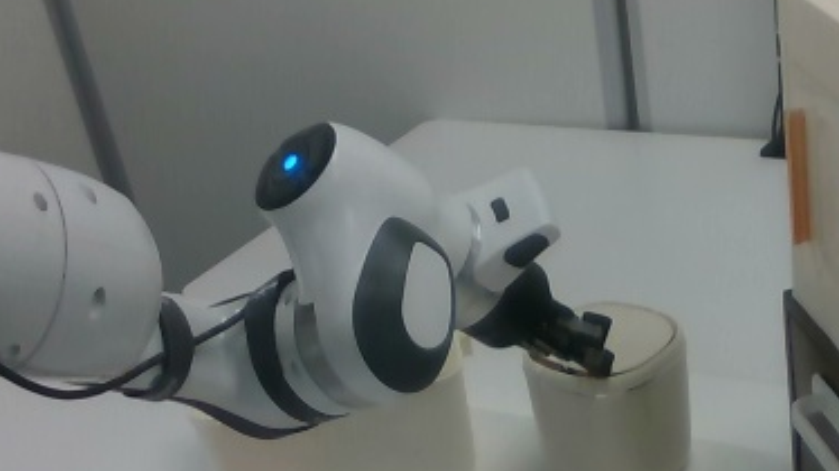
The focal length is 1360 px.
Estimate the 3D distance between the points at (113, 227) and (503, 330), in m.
0.38
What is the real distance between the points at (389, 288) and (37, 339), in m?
0.24
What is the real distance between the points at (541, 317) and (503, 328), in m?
0.03
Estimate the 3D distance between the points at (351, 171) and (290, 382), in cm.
13.9
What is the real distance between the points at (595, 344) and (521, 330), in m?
0.06
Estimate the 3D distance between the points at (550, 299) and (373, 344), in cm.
21.3
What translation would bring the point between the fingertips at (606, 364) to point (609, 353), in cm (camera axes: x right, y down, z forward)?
0.2, -0.8, -2.1
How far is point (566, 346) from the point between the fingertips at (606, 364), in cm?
7.0
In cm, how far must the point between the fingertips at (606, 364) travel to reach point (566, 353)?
7.4
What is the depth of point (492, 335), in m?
1.00
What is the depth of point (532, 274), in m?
1.00
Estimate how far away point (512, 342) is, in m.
1.02
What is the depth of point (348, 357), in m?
0.84
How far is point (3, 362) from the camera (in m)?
0.65
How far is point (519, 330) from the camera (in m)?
1.01
